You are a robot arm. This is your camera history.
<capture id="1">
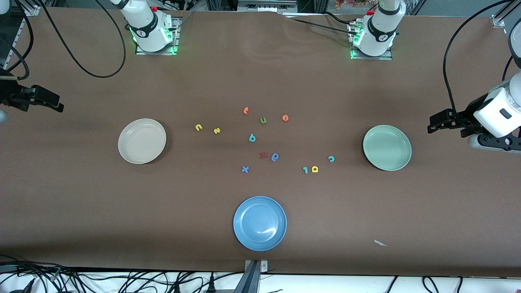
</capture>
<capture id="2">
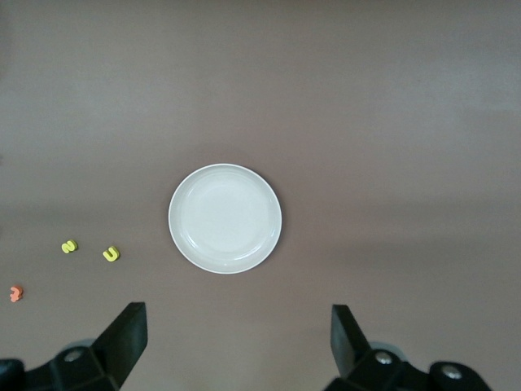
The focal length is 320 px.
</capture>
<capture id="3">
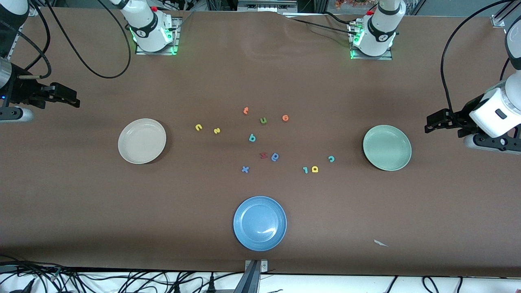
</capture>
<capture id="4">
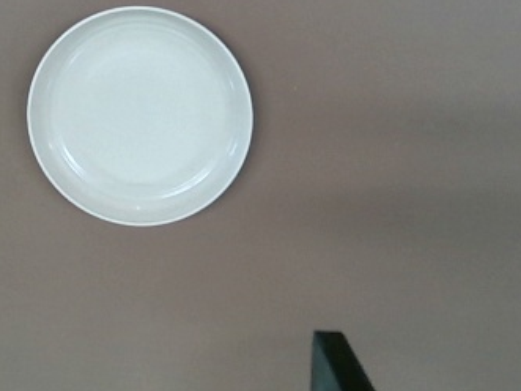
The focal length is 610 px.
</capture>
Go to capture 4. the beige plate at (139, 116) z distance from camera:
21.9in
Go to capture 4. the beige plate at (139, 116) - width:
7.9in
